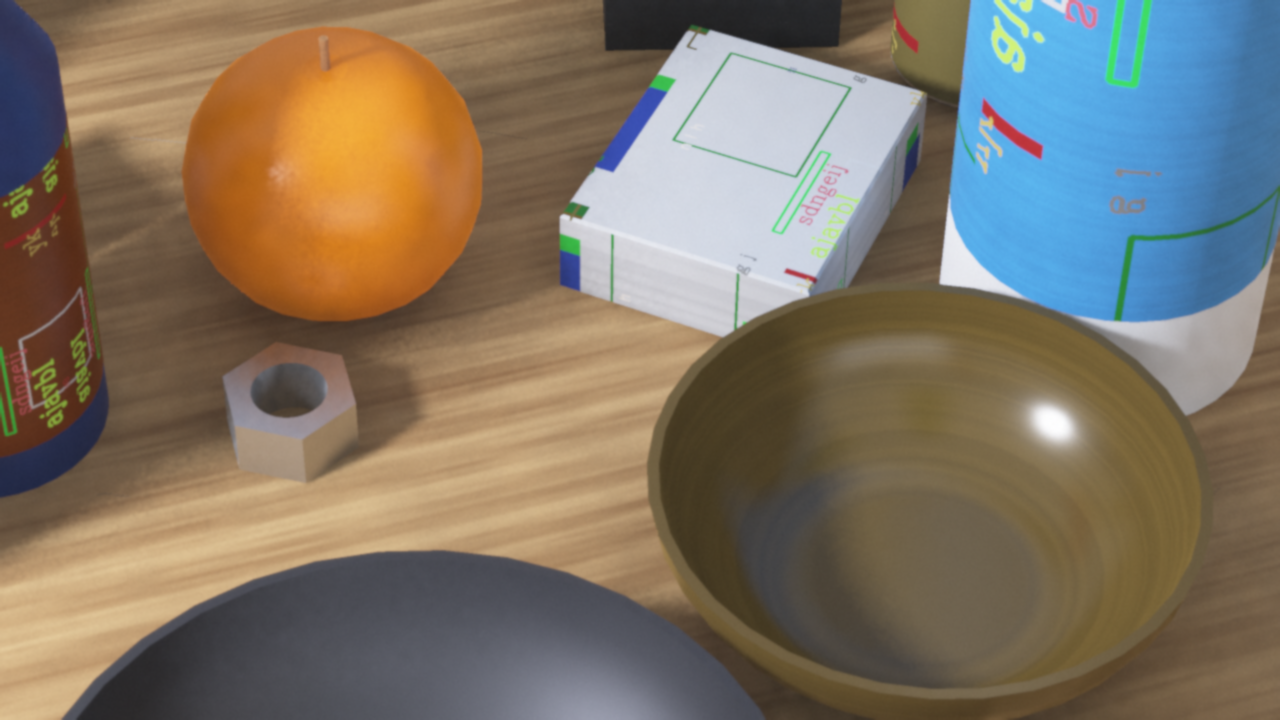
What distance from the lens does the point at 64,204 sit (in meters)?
0.787

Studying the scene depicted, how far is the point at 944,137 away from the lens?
936 millimetres

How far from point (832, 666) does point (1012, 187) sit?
0.131m

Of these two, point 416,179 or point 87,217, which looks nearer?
point 416,179

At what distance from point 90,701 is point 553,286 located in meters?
0.214

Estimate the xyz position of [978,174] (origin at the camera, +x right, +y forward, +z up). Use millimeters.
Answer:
(88, 823, 48)

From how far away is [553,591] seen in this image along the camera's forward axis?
0.759m

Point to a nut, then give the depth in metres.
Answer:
(290, 388), 0.849 metres

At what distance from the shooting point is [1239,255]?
821 mm

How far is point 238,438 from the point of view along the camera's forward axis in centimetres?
82.9

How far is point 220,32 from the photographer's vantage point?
966mm

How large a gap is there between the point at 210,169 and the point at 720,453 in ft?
0.507

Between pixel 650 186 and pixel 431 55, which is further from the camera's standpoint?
pixel 431 55

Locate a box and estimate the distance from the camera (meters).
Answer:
(740, 184), 0.879 meters

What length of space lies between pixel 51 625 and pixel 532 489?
12.9cm

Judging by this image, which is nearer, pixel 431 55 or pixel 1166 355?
pixel 1166 355

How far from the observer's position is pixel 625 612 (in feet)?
2.466

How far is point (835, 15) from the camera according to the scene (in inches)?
37.62

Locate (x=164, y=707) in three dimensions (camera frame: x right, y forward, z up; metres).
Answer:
(-0.112, 0.746, -0.082)
